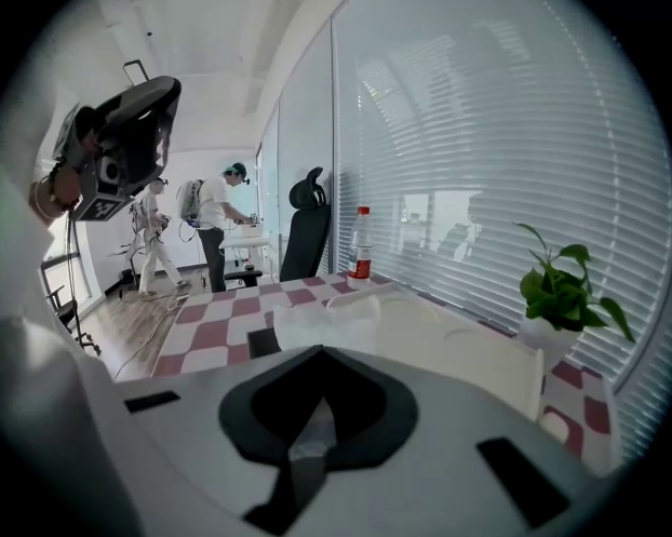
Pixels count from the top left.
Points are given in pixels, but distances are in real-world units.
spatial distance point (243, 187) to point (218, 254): 2219mm.
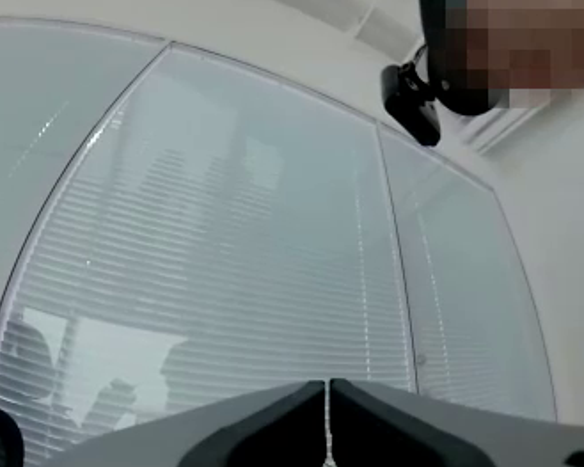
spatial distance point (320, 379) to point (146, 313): 452mm.
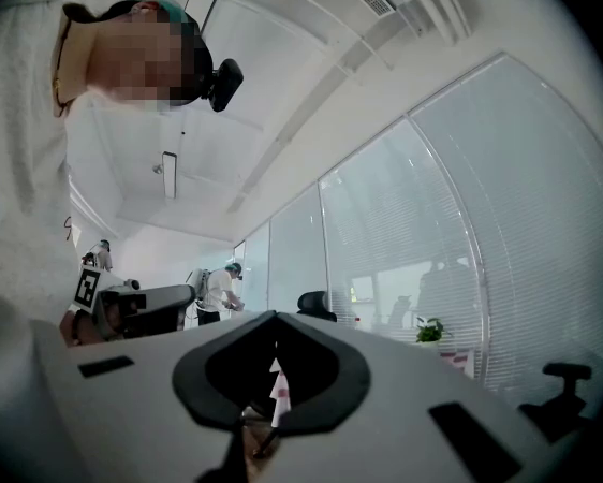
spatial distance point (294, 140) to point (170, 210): 3316mm.
